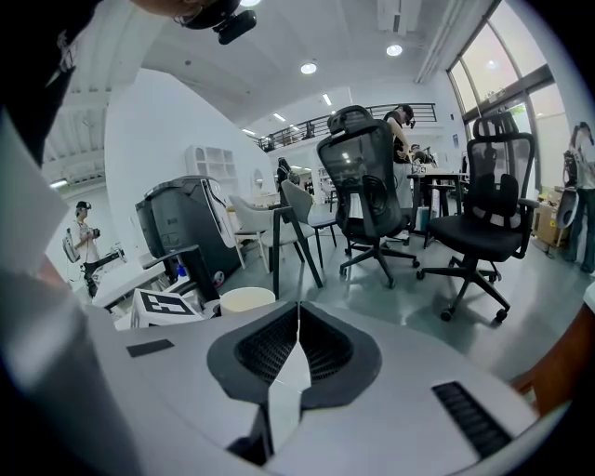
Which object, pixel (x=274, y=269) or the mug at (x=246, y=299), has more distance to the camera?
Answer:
pixel (x=274, y=269)
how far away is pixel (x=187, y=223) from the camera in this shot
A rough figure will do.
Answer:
around 1.0 metres
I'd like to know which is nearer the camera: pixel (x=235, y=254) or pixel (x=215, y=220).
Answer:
pixel (x=215, y=220)
